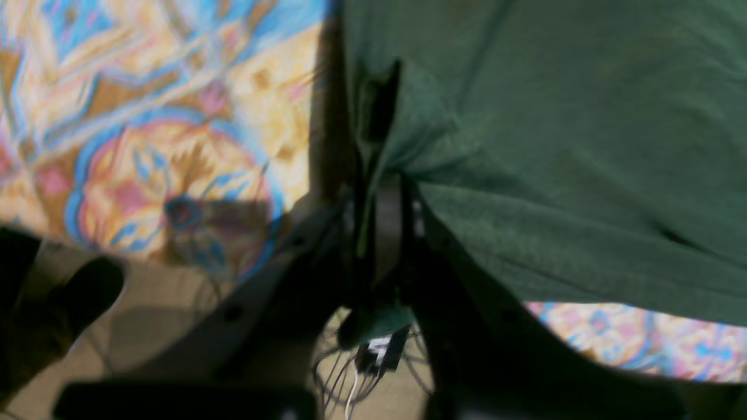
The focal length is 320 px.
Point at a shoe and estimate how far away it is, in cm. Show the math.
Pixel: (86, 296)
Endpoints: (74, 274), (106, 312)
Span in the image = sqrt((106 - 74)**2 + (312 - 274)**2) = 50 px
Physical span ~ 11.7 cm
Depth = focal length * physical span / span in the image = 320 * 11.7 / 50 = 74.9 cm
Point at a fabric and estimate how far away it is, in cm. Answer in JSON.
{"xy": [553, 109], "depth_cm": 15.2}
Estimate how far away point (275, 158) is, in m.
0.146
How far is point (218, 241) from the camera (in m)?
0.145
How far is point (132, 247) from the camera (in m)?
0.139
